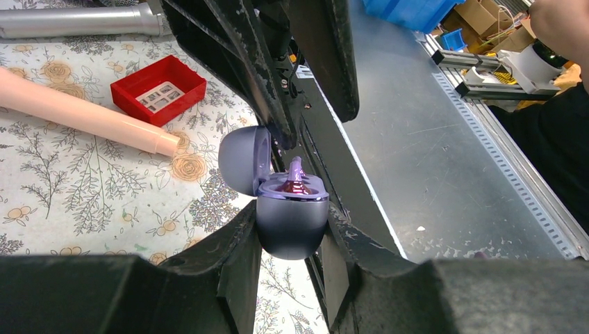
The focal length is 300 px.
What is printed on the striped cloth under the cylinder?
It isn't striped; it has a floral print.

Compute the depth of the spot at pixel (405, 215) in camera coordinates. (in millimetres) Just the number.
443

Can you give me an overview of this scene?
A dark gripper is holding a small purple-grey container with a rounded flap open beside it, above a surface with a flower and leaf pattern. A pale pink cylinder, a metal tube and a little square tray lie on that surface. To the right are a grey floor, metal rails, boxes and part of a person.

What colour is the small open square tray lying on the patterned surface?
The small square tray is red.

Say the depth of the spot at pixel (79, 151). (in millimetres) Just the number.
328

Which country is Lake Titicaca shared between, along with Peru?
Lake Titicaca is shared between Peru and Bolivia.

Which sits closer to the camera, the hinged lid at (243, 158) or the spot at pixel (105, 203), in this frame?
hinged lid at (243, 158)

